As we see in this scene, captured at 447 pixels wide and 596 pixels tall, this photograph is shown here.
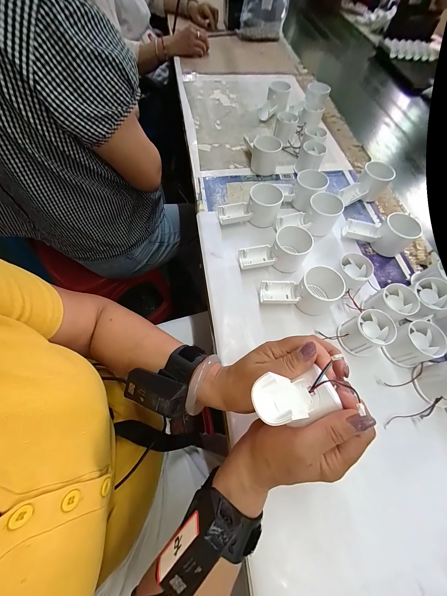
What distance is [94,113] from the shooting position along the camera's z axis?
1.079 feet

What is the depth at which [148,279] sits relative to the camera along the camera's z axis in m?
0.88

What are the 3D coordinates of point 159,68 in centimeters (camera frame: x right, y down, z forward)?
(-22.6, -81.4, 83.7)

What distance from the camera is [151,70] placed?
812mm

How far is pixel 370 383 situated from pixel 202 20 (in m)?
1.33

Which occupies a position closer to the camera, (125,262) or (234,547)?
(234,547)

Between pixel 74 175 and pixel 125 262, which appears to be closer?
pixel 74 175

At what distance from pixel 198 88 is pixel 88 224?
52.0cm

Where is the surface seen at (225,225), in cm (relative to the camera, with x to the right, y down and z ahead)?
(0.6, -13.5, 43.0)

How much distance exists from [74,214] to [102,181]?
8.6 centimetres

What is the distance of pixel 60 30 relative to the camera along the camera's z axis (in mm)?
269

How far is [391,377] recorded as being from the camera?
1.011 ft

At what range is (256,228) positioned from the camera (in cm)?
43.7

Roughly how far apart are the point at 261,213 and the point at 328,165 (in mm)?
274

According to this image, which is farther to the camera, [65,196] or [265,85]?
[265,85]

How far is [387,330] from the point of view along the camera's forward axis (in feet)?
0.99

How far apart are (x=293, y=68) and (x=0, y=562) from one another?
1.22 metres

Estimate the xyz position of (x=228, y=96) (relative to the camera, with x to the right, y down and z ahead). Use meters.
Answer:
(0.017, -0.597, 0.690)

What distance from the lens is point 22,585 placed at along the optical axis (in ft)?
0.44

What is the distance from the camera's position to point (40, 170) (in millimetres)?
379

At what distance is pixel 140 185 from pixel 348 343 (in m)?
0.50

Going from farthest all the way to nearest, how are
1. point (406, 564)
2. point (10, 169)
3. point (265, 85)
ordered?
point (265, 85)
point (10, 169)
point (406, 564)

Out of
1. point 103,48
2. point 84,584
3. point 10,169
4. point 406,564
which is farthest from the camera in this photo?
point 10,169
